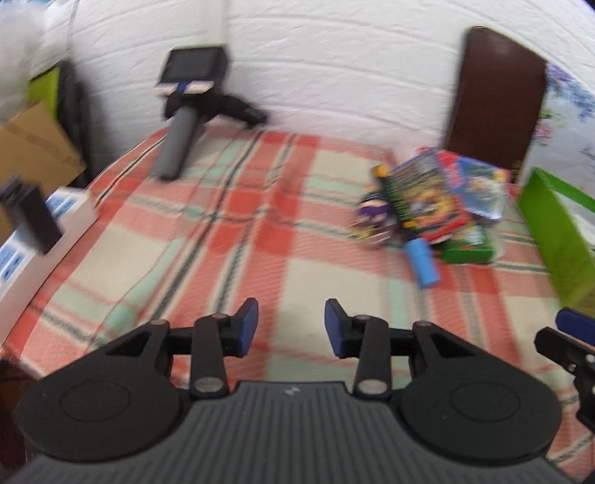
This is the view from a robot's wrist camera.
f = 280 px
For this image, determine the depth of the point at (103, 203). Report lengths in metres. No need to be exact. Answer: roughly 0.26 metres
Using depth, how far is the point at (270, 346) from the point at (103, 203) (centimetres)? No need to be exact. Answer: roughly 24 centimetres
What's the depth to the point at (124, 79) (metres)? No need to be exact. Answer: roughly 0.39 metres
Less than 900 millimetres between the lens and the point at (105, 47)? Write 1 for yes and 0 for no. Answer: 1
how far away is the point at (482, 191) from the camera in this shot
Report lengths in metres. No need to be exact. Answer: roughly 0.23 metres
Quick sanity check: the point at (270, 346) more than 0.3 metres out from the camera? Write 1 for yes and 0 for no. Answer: 0
